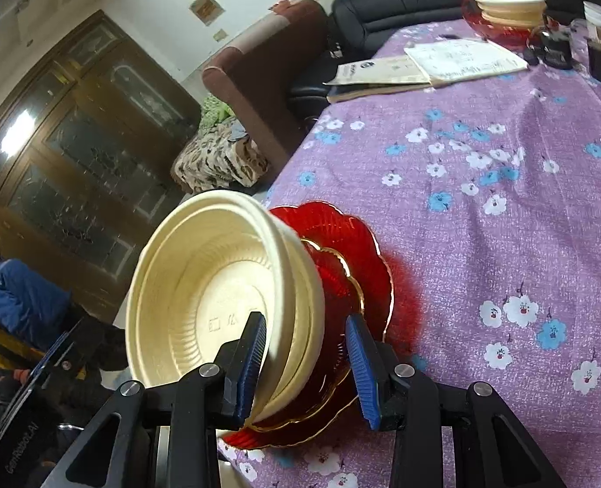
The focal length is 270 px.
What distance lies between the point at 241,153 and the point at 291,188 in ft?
4.31

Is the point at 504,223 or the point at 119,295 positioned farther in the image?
the point at 119,295

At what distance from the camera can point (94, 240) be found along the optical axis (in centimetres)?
226.0

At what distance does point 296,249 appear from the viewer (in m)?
0.13

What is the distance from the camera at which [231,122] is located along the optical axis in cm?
200.6

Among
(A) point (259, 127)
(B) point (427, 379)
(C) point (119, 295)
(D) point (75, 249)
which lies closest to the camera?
(B) point (427, 379)

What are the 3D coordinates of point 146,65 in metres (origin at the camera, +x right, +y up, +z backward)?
(-1.831, 2.149, -2.278)

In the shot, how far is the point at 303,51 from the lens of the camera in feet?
4.12

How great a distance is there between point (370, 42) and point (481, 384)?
1.61 m

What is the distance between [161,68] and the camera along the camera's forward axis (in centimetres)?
242.7

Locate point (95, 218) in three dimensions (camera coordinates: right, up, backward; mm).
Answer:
(-2177, 301, -2252)

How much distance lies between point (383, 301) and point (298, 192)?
0.20 metres

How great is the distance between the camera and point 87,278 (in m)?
2.22

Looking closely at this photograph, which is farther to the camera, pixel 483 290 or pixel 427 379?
pixel 483 290

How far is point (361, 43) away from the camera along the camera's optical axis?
46.54 inches

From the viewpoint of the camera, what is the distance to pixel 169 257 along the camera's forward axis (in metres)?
0.18

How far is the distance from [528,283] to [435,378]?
0.304ft

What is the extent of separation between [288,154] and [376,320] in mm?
1359

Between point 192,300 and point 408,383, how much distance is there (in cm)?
16.7

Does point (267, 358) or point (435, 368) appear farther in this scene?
point (435, 368)

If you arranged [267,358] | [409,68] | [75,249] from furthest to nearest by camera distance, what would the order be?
[75,249] > [409,68] > [267,358]

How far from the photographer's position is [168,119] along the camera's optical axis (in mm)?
2668

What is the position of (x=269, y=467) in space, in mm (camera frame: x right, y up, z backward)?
(-25, -171, -153)
